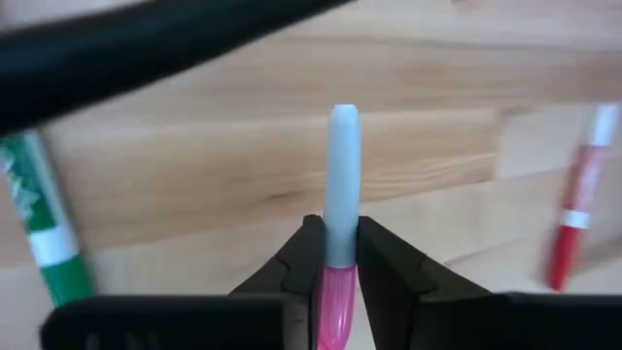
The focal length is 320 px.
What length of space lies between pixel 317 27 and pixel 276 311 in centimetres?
12.9

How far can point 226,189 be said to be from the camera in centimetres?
12.9

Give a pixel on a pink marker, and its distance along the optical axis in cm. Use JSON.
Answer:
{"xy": [339, 195], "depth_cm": 9.4}

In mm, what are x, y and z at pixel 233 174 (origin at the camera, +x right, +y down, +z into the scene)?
(-33, -1, 129)

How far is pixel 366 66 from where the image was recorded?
0.148m

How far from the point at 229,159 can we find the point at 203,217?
25 millimetres

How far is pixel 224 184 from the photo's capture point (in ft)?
0.421

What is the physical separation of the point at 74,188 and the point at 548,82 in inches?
10.25

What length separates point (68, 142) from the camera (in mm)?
106

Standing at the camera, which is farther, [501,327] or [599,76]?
[599,76]

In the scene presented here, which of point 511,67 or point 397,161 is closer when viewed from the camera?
point 397,161

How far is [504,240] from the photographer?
20.2 cm

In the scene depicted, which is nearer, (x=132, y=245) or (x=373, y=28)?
(x=132, y=245)

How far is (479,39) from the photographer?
0.173 meters

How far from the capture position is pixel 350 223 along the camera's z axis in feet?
0.316

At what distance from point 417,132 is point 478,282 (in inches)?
4.23

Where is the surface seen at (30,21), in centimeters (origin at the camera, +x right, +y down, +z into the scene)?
(-8.9, -4.9, 9.9)

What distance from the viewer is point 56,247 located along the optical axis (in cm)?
10.1
